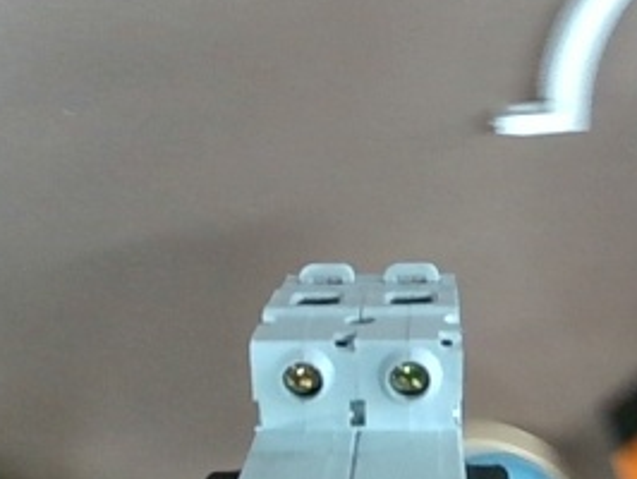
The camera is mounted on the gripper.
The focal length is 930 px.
What's the camera depth reading for pixel (298, 322) in centimetres? Round it. Leave out the unit. 16
Estimate how far pixel (1, 178) lies from pixel (199, 17) in the physical scene. Give it in centimetres. Round it. Leave out the unit. 8
How far would I have to move to get from pixel (391, 415) to pixel (422, 128) in a straight line in centimetres? Round it. Leave out the unit. 15
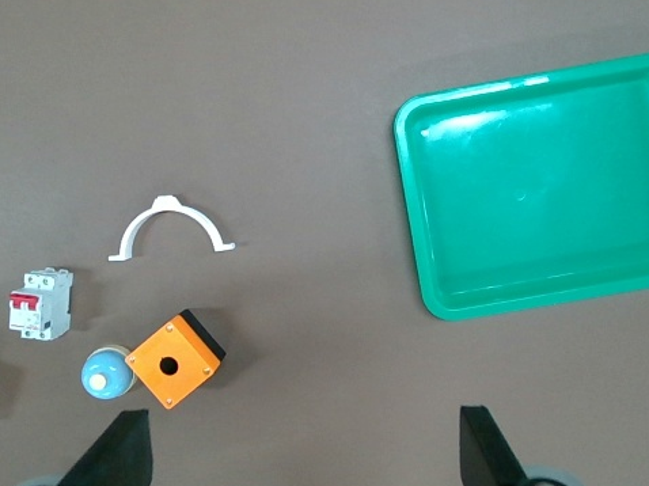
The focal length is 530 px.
What's the camera depth reading for pixel (133, 274) in centimetres? Round it. Leave out the unit. 66
Estimate how far pixel (133, 274) lies from pixel (80, 42) in the physical scene. Give it in centimetres. Round it. Leave out the unit. 29
How far would I have to move to get from pixel (621, 402) to pixel (97, 83) in a straight line in centimetres? Round it. Leave out the unit. 75
